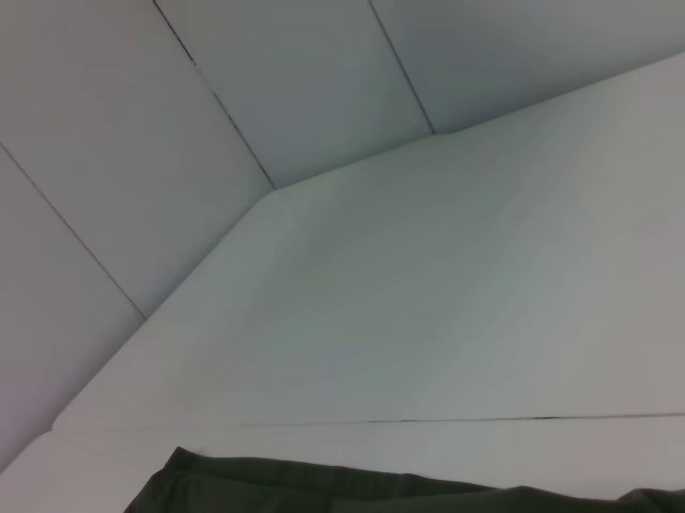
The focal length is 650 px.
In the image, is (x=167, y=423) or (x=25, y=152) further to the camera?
(x=25, y=152)

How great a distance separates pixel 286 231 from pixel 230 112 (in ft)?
1.015

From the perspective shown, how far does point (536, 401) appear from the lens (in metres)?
0.441

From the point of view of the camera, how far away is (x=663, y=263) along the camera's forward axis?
0.491 m

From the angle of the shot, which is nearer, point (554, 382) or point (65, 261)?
point (554, 382)

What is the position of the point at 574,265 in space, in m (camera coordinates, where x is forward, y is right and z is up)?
(0.547, 0.189, -0.005)

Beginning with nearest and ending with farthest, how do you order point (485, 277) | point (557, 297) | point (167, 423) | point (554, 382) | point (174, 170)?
1. point (554, 382)
2. point (557, 297)
3. point (485, 277)
4. point (167, 423)
5. point (174, 170)

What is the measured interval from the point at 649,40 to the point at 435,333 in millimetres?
489

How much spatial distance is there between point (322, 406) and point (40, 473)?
1.350ft

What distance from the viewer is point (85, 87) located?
39.32 inches

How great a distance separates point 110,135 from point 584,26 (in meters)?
0.707

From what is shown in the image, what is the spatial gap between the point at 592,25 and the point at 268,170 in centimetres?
64.4

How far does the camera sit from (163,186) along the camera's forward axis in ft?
3.583

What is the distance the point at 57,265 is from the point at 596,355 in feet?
2.533

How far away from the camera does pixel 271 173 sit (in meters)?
1.248

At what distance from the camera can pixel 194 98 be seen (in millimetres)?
1151

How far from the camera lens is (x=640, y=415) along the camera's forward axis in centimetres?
38.9

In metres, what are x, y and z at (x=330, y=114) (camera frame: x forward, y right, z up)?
(1.088, -0.031, 0.243)

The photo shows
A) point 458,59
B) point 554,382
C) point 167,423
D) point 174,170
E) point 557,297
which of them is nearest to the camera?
point 554,382

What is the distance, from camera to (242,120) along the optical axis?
1191mm

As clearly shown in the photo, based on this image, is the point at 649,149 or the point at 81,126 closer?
the point at 649,149

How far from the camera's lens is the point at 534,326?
0.508 m

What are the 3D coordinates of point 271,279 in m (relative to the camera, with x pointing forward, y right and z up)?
(0.882, -0.105, -0.027)
